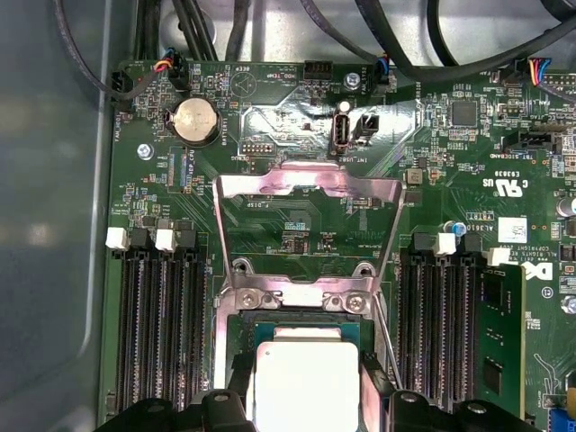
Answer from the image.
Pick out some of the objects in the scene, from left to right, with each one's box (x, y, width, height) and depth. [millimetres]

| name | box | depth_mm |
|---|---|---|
| black cable | [53, 0, 105, 101] | 127 |
| green motherboard | [100, 62, 476, 366] | 147 |
| black memory slot | [116, 256, 24, 156] | 159 |
| black cable | [134, 0, 14, 59] | 183 |
| black memory slot | [135, 258, 17, 142] | 159 |
| black memory slot | [144, 256, 17, 142] | 159 |
| black cable | [145, 0, 15, 59] | 184 |
| black memory slot | [159, 259, 17, 141] | 159 |
| black memory slot | [169, 260, 14, 150] | 158 |
| black cable | [173, 0, 31, 60] | 177 |
| black cable | [184, 0, 34, 61] | 177 |
| black memory slot | [184, 259, 21, 147] | 160 |
| black cable | [225, 0, 25, 61] | 180 |
| black cable | [301, 0, 76, 63] | 116 |
| black cable | [356, 0, 220, 83] | 149 |
| black memory slot | [397, 257, 16, 131] | 156 |
| black memory slot | [421, 266, 16, 129] | 155 |
| black cable | [427, 0, 31, 67] | 168 |
| black memory slot | [443, 262, 18, 148] | 155 |

